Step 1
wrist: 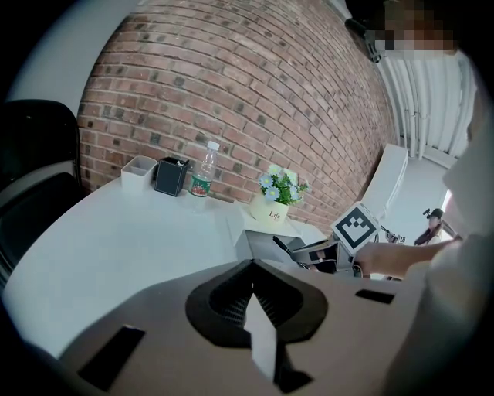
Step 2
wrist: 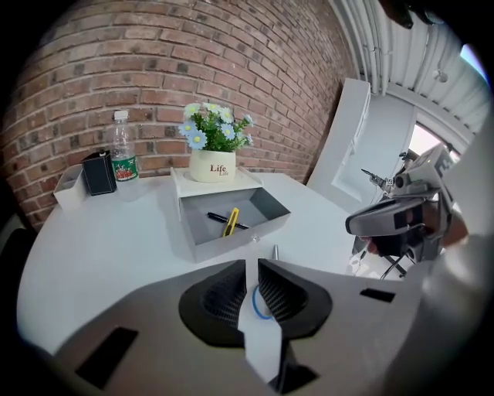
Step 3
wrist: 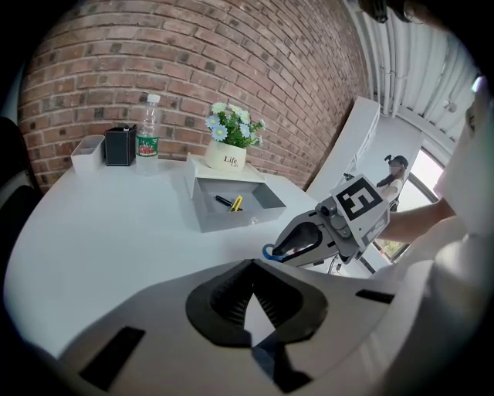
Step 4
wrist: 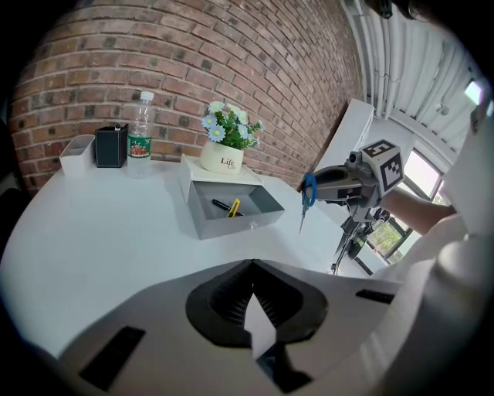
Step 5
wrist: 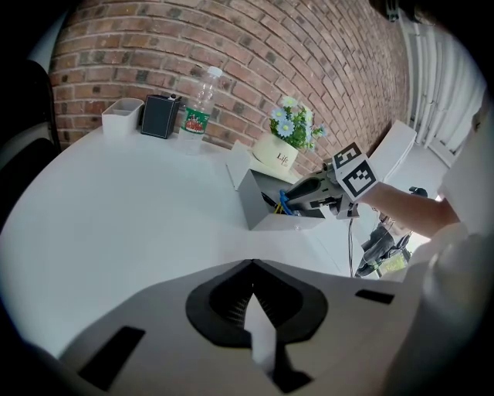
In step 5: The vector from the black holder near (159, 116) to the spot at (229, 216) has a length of 13.6 inches.
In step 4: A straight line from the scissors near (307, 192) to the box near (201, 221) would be 7.8 inches long.
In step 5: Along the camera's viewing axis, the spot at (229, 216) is 8.5 inches out.
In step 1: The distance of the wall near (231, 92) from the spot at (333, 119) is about 23.7 inches.
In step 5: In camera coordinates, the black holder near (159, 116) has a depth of 9.4 inches.
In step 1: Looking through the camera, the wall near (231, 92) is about 14.1 inches away.
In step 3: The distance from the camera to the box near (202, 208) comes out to 8.4 inches.
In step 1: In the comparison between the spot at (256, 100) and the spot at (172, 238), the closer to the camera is the spot at (172, 238).
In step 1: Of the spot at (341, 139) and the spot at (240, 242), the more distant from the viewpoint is the spot at (341, 139).
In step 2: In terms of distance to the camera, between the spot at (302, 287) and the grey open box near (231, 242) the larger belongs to the grey open box near (231, 242).
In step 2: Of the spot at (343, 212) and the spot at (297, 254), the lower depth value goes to the spot at (297, 254).
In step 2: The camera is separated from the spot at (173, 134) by 13.9 inches.
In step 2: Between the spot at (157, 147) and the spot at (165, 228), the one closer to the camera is the spot at (165, 228).
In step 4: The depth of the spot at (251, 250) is 9.4 inches.
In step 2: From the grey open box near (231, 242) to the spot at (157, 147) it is 17.0 inches.
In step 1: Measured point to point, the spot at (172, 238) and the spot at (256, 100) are 22.4 inches apart.
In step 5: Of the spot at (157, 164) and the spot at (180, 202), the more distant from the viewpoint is the spot at (157, 164).
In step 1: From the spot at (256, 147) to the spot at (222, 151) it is 6.1 inches.
